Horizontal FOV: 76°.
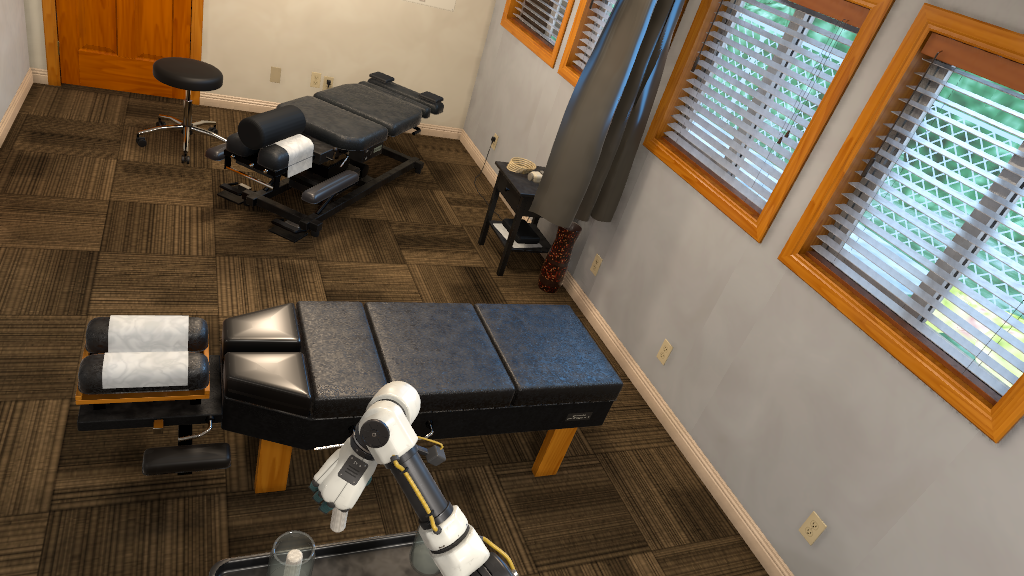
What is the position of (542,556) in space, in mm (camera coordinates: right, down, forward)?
(110, 966, 2382)

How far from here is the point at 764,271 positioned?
8.801ft

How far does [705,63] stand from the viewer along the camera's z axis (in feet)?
10.146

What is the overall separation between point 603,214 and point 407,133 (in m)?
2.426

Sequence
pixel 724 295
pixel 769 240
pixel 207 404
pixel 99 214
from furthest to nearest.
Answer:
1. pixel 99 214
2. pixel 724 295
3. pixel 769 240
4. pixel 207 404

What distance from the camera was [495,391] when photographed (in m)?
2.271

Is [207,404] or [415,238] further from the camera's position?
[415,238]

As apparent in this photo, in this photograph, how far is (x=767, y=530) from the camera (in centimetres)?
263.8

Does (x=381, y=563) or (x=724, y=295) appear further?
(x=724, y=295)

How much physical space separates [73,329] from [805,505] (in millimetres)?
2929

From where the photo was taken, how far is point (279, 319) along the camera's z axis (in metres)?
2.248

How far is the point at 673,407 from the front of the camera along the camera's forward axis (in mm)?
3153

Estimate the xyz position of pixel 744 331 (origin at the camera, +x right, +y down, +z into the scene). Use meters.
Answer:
(0.972, 0.182, 2.770)

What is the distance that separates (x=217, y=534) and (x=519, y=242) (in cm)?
233.2

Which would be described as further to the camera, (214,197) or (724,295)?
(214,197)

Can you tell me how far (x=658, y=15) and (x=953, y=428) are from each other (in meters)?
2.052

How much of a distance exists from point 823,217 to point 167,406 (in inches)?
91.41

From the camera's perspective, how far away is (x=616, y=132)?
130.31 inches

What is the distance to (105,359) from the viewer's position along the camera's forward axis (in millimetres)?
1833

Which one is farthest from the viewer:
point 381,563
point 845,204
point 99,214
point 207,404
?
point 99,214

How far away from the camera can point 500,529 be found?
2428 mm

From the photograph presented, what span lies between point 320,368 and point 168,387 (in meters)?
0.431

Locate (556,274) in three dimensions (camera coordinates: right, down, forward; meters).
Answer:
(0.259, -0.079, 3.858)
